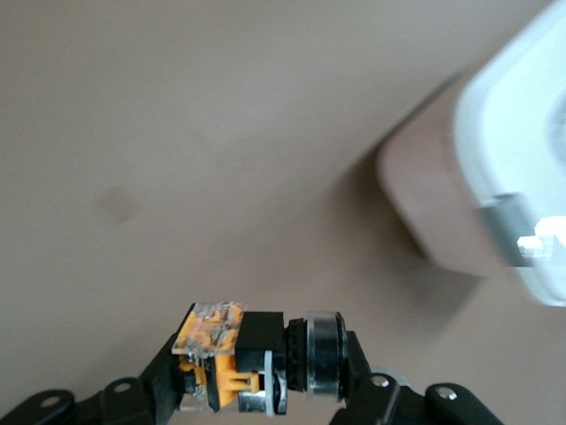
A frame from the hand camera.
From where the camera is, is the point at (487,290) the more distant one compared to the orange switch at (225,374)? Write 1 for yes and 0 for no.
1

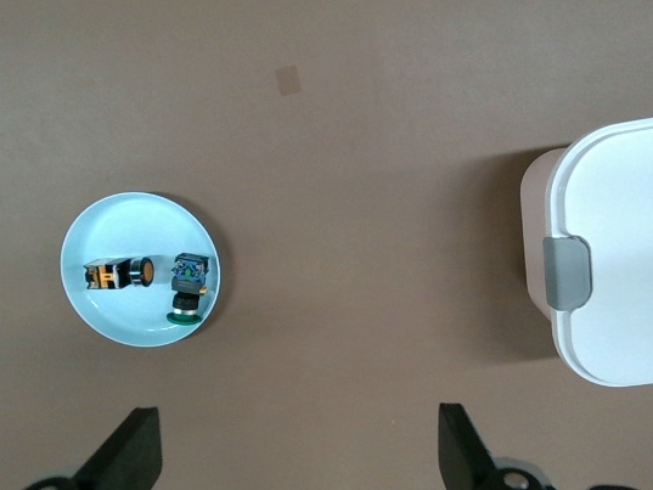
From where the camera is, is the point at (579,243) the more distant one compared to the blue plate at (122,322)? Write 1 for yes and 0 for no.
0

